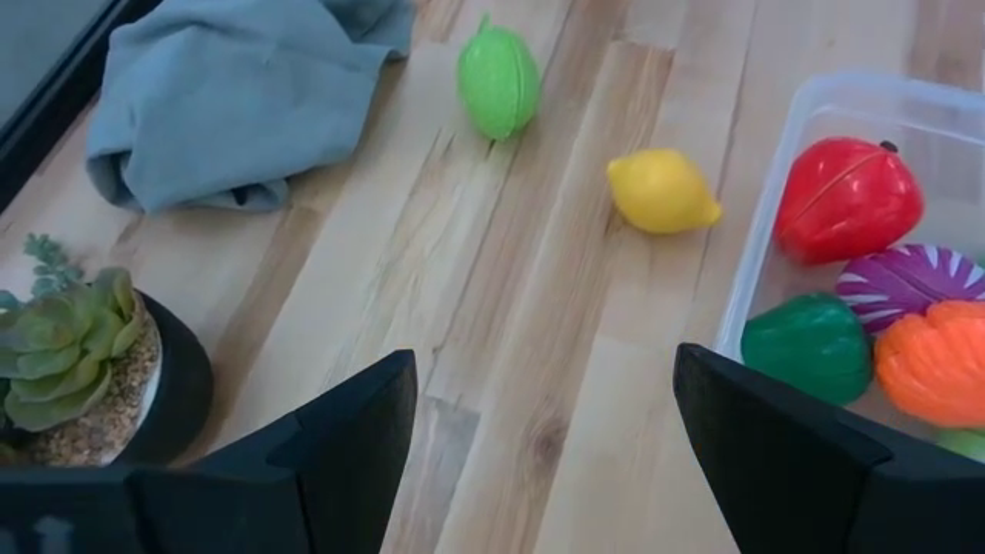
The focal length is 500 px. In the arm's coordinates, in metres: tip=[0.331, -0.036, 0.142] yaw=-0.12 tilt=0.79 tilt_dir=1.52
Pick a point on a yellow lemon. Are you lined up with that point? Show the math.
Yellow lemon: at (665, 202)
Spot straight below the gripper: (539, 450)
Error right in the image ≈ 0.066 m
Error up in the image ≈ 0.114 m
Image right, in the arm's axes = (cos(yaw), sin(yaw)) = (cos(-0.12), sin(-0.12)) = (0.993, -0.120)
Image up, in the arm's axes = (-sin(yaw), cos(yaw)) = (0.120, 0.993)
Move = error right · image right + error up · image up = 0.066 · (0.993, -0.120) + 0.114 · (0.120, 0.993) = (0.079, 0.105) m
Target = tip + move = (0.331, -0.036) + (0.079, 0.105) = (0.410, 0.069) m
Distance to move = √(0.079² + 0.105²) = 0.131 m
Lined up (within 0.02 m)? 0.131 ≥ 0.02, so no
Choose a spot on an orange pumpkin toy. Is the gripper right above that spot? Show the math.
Orange pumpkin toy: at (931, 345)
Spot straight below the gripper: (539, 450)
Error right in the image ≈ 0.147 m
Error up in the image ≈ 0.029 m
Image right, in the arm's axes = (cos(yaw), sin(yaw)) = (cos(-0.12), sin(-0.12)) = (0.993, -0.120)
Image up, in the arm's axes = (-sin(yaw), cos(yaw)) = (0.120, 0.993)
Move = error right · image right + error up · image up = 0.147 · (0.993, -0.120) + 0.029 · (0.120, 0.993) = (0.149, 0.011) m
Target = tip + move = (0.331, -0.036) + (0.149, 0.011) = (0.480, -0.025) m
Distance to move = √(0.149² + 0.011²) = 0.149 m
Lined up (within 0.02 m)? 0.149 ≥ 0.02, so no
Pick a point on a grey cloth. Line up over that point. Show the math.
Grey cloth: at (240, 77)
Spot straight below the gripper: (539, 450)
Error right in the image ≈ -0.170 m
Error up in the image ≈ 0.203 m
Image right, in the arm's axes = (cos(yaw), sin(yaw)) = (cos(-0.12), sin(-0.12)) = (0.993, -0.120)
Image up, in the arm's axes = (-sin(yaw), cos(yaw)) = (0.120, 0.993)
Move = error right · image right + error up · image up = -0.170 · (0.993, -0.120) + 0.203 · (0.120, 0.993) = (-0.144, 0.222) m
Target = tip + move = (0.331, -0.036) + (-0.144, 0.222) = (0.187, 0.186) m
Distance to move = √((-0.144)² + 0.222²) = 0.265 m
Lined up already (within 0.02 m)? 0.265 ≥ 0.02, so no
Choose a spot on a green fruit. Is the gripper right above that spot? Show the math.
Green fruit: at (497, 66)
Spot straight below the gripper: (539, 450)
Error right in the image ≈ -0.017 m
Error up in the image ≈ 0.201 m
Image right, in the arm's axes = (cos(yaw), sin(yaw)) = (cos(-0.12), sin(-0.12)) = (0.993, -0.120)
Image up, in the arm's axes = (-sin(yaw), cos(yaw)) = (0.120, 0.993)
Move = error right · image right + error up · image up = -0.017 · (0.993, -0.120) + 0.201 · (0.120, 0.993) = (0.007, 0.202) m
Target = tip + move = (0.331, -0.036) + (0.007, 0.202) = (0.338, 0.166) m
Distance to move = √(0.007² + 0.202²) = 0.202 m
Lined up (within 0.02 m)? 0.202 ≥ 0.02, so no
